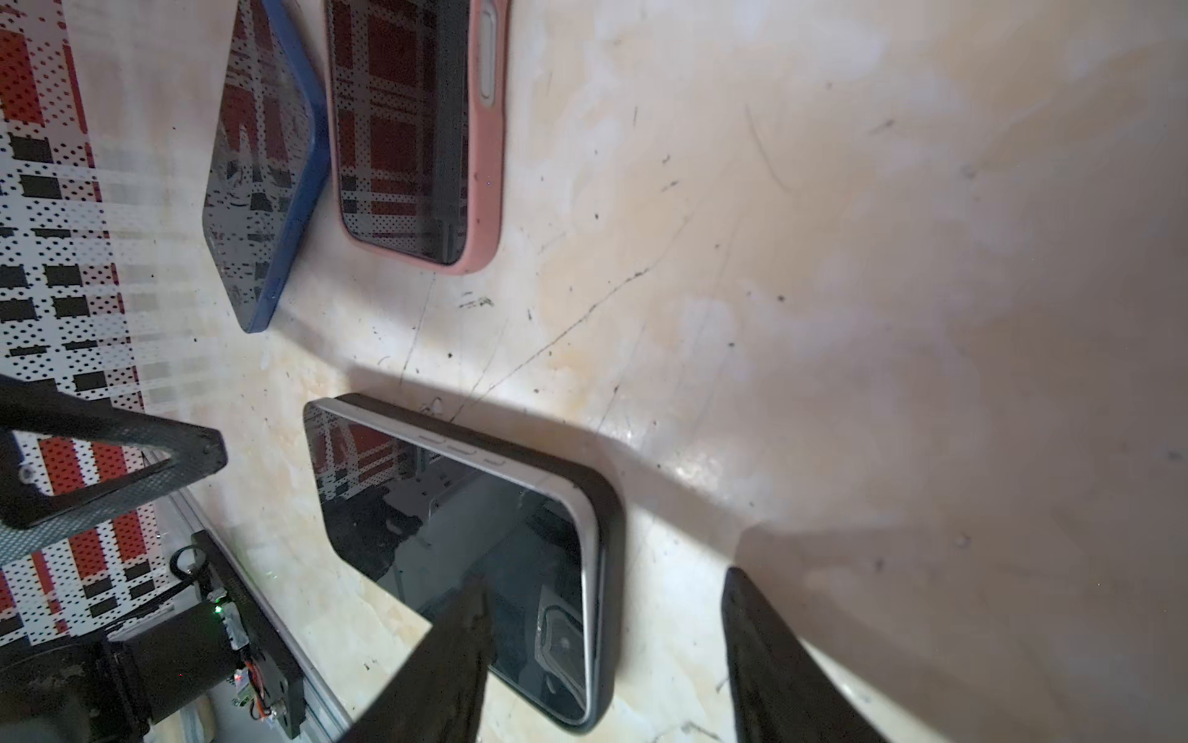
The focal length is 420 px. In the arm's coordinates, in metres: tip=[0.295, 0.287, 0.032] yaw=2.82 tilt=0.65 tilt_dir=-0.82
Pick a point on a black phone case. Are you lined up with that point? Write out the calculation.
Black phone case: pixel (616, 579)
Where the gripper would land if lowered straight down: (643, 549)
Offset right in the picture ≈ -0.006 m
Offset up in the picture ≈ -0.008 m
Picture right, in the arm's axes = (cos(yaw), sin(yaw)) = (cos(2.82), sin(2.82)) = (-0.949, 0.316)
Picture up, in the arm's axes = (-sin(yaw), cos(yaw)) = (-0.316, -0.949)
Move = offset right × picture right + offset up × picture up = -0.006 × (-0.949, 0.316) + (-0.008) × (-0.316, -0.949) = (0.008, 0.006) m
Goal = tip + move = (0.295, 0.287) + (0.008, 0.006) = (0.303, 0.293) m
Length of the move = √(0.008² + 0.006²) = 0.010 m
Lined up (within 0.02 m)? 0.010 < 0.02, so yes
